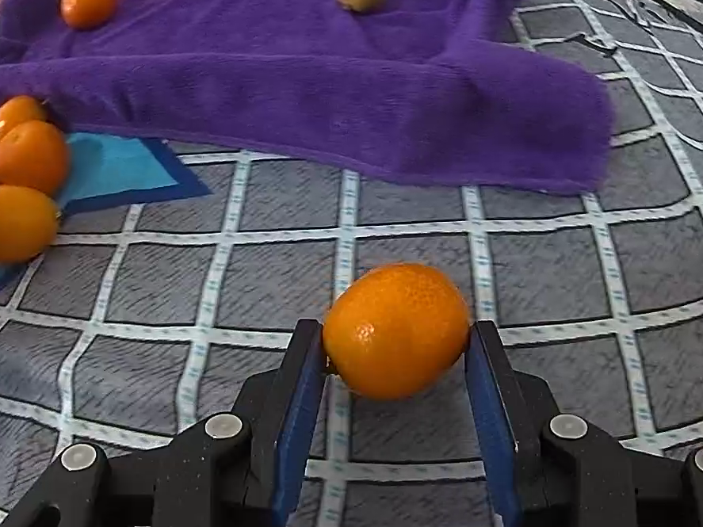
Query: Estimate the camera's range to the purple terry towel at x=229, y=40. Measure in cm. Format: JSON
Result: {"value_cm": 23.7}
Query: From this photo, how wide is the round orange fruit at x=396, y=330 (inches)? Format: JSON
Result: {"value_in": 1.3}
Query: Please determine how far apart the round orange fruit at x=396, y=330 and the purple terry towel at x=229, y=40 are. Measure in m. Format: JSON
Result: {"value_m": 0.197}
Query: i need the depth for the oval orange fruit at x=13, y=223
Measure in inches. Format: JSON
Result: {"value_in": 5.6}
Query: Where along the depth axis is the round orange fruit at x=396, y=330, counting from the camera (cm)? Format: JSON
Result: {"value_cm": 10.4}
